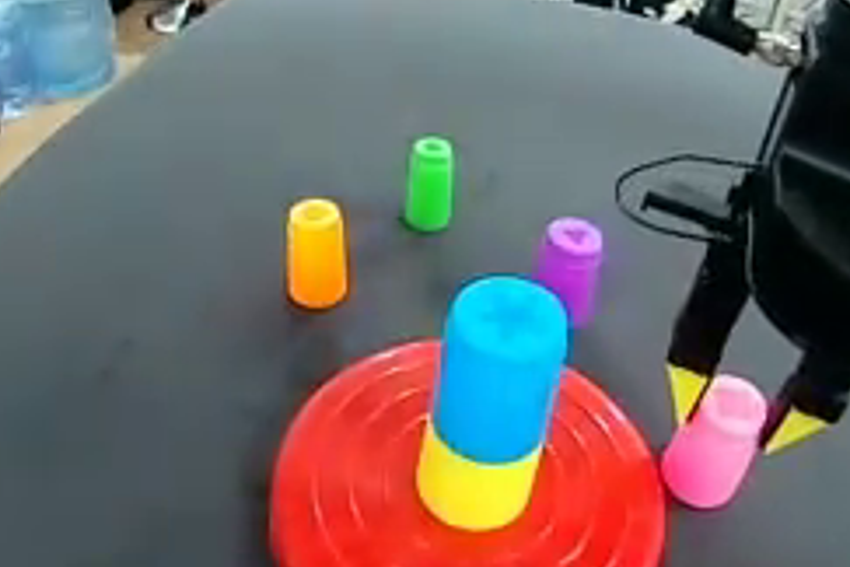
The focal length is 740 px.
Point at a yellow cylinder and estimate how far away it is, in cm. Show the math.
Pixel: (473, 495)
Edge pixels: (416, 470), (524, 497)
Size in the image = sqrt((524 - 416)^2 + (497 - 470)^2) = 111 px
True size ≈ 4.3 cm
Distance from the camera = focal length * true size / size in the image = 740 * 4.3 / 111 = 28.7 cm
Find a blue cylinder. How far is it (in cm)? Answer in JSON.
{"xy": [505, 344], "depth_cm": 22.7}
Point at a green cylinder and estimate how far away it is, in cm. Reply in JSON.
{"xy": [435, 155], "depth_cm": 42.5}
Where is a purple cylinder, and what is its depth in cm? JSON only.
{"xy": [568, 267], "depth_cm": 37.6}
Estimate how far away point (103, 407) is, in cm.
34.3
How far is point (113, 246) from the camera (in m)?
0.428
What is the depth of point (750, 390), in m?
0.312
